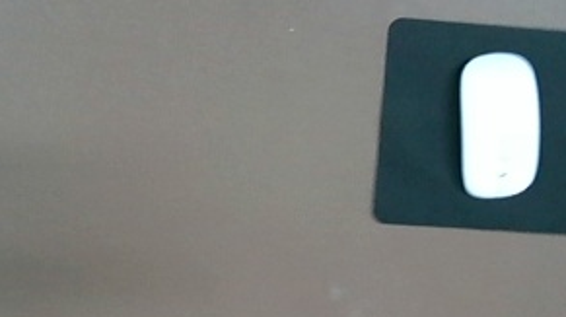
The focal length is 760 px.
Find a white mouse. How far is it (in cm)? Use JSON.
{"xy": [500, 111], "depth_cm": 57.7}
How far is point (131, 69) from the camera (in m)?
0.58
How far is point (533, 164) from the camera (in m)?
0.59
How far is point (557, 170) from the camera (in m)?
0.60
